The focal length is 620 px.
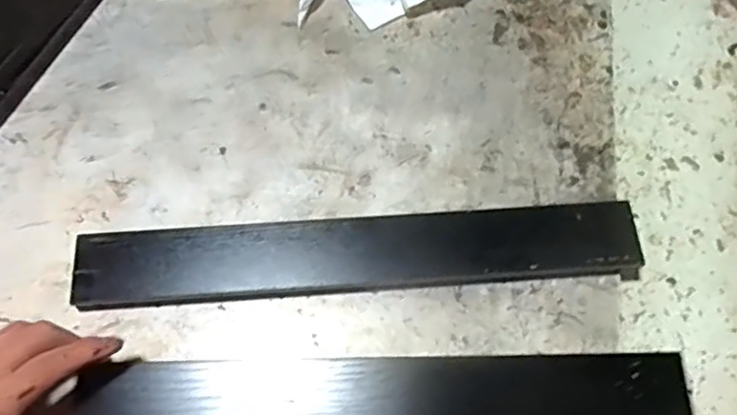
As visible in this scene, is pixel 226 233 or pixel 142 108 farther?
pixel 142 108

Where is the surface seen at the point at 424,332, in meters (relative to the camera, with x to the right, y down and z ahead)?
(0.038, 0.087, 0.425)

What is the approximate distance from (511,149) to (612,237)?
0.100 metres

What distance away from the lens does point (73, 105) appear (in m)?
0.489

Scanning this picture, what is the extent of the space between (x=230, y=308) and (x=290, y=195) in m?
0.095

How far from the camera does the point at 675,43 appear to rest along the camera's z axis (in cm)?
54.9

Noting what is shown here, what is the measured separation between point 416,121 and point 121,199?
233 millimetres

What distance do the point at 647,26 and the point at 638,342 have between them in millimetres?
288

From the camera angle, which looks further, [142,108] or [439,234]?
[142,108]

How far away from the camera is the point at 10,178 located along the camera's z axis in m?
0.466

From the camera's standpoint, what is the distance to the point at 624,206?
45.2cm

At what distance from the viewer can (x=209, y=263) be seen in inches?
16.76

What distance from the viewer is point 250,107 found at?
490 millimetres

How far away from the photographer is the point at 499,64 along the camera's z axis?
515 mm

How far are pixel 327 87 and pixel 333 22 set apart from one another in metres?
0.066

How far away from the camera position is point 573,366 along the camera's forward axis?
1.317ft

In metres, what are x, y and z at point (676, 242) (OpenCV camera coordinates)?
(0.237, 0.027, 0.475)

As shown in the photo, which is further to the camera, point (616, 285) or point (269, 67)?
point (269, 67)

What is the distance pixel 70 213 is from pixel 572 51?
42.0 cm

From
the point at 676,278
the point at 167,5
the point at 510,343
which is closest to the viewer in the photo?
the point at 510,343

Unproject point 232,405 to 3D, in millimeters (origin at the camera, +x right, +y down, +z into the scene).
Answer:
(-86, 125, 389)

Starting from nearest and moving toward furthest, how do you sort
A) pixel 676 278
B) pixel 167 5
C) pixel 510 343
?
pixel 510 343 < pixel 676 278 < pixel 167 5

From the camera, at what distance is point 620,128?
51.2cm
